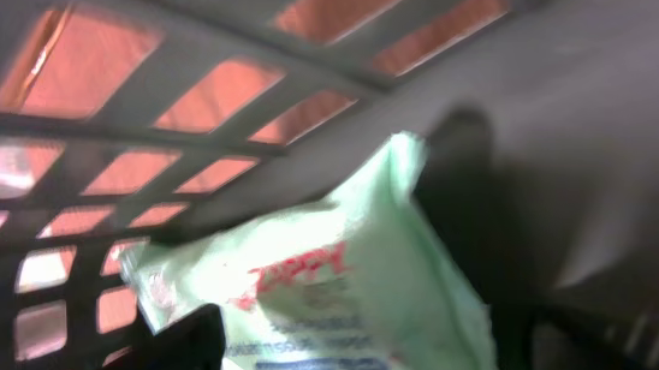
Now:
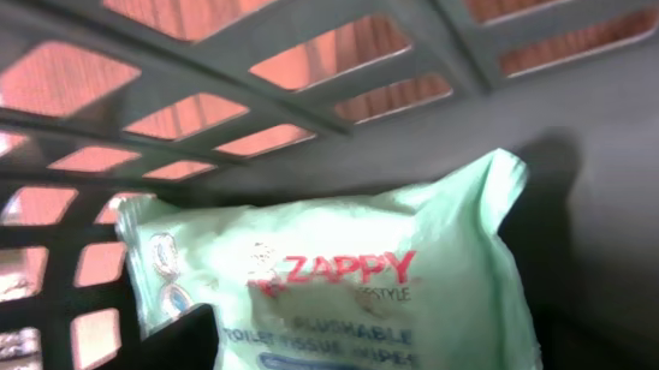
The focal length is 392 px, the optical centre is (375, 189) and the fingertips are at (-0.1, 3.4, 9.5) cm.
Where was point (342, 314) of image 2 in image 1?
[304, 312]
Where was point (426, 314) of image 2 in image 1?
[367, 296]
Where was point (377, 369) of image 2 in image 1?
[345, 356]
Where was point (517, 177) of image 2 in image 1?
[417, 153]
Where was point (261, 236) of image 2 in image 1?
[227, 256]
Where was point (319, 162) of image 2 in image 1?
[271, 183]
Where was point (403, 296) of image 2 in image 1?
[344, 284]
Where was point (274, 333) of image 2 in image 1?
[259, 342]
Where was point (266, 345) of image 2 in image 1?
[256, 354]
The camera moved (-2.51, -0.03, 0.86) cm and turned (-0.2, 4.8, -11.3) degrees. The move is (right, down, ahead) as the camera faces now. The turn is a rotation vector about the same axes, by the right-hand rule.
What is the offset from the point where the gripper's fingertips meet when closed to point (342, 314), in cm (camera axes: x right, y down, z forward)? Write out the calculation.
Match in image 1: (304, 312)
Lens distortion: small
With the camera's turn undone = (304, 312) rotated by (0.2, -4.8, 11.3) degrees = (246, 293)
Disparity in x = 246 − 342 = -96 px
Pixels from centre = 246 − 375 = -129 px
Depth = (focal length × move right − pixels from centre × move ahead) / disparity = (392 × (-2.51) − (-129) × 0.86) / (-96) = (-983.92 − (-110.94)) / (-96) = -872.98 / (-96) = 9.1 cm
Right of the camera = (x − centre x) × depth / focal length = (342 − 375) × 9.1 / 392 = -0.8 cm
Down from the camera = (y − centre y) × depth / focal length = (314 − 189) × 9.1 / 392 = 2.9 cm
From the fingertips = (right, down, depth) − fingertips = (-0.8, 2.9, 9.1) − (-0.1, 3.4, 9.5) = (-0.7, -0.5, -0.4) cm
Between the fingers? yes
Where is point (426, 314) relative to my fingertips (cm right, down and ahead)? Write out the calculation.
Match in image 1: (367, 296)
Lens distortion: small
With the camera's turn undone = (367, 296) rotated by (0.2, -4.8, 11.3) degrees = (313, 288)
Disparity in x = 313 − 426 = -113 px
Pixels from centre = 313 − 375 = -62 px
Depth = (focal length × move right − pixels from centre × move ahead) / disparity = (392 × (-2.51) − (-62) × 0.86) / (-113) = (-983.92 − (-53.32)) / (-113) = -930.6 / (-113) = 8.2 cm
Right of the camera = (x − centre x) × depth / focal length = (426 − 375) × 8.2 / 392 = 1.1 cm
Down from the camera = (y − centre y) × depth / focal length = (314 − 189) × 8.2 / 392 = 2.6 cm
From the fingertips = (right, down, depth) − fingertips = (1.1, 2.6, 8.2) − (-0.1, 3.4, 9.5) = (1.2, -0.8, -1.3) cm
Between the fingers? maybe
